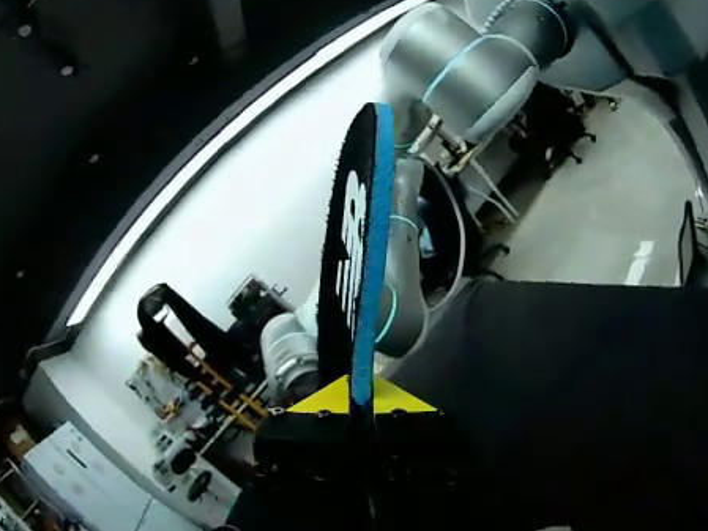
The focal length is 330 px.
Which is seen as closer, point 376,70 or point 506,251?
point 506,251

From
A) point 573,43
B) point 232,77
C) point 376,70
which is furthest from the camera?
point 376,70

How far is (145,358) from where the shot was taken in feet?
9.539

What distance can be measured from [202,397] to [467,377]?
2.639m

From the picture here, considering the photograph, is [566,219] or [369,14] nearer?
[566,219]

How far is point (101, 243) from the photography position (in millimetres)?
2489

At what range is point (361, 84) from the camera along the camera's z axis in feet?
10.805

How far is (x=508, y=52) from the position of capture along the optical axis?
0.304 m

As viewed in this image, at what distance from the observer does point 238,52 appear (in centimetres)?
260.8

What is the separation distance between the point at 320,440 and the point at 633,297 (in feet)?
1.932

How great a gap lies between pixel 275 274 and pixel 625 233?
286.1cm

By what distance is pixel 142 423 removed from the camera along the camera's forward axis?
2860 mm

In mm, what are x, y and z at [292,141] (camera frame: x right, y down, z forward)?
(-631, -1254, 3173)

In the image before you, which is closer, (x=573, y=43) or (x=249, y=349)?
(x=573, y=43)

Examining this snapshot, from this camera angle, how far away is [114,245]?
8.241ft

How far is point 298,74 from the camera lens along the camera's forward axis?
2904 mm

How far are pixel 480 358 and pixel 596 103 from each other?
416.3 centimetres

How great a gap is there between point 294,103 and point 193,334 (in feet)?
8.137

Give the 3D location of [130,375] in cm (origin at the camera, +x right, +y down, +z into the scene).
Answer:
(-241.1, 121.2, 286.0)

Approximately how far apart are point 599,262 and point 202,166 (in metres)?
3.296

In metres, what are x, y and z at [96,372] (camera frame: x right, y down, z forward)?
(-2.894, 1.242, 2.784)

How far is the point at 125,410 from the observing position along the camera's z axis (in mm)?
2829

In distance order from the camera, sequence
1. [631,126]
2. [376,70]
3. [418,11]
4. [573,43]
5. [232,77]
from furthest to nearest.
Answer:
[376,70], [232,77], [631,126], [573,43], [418,11]
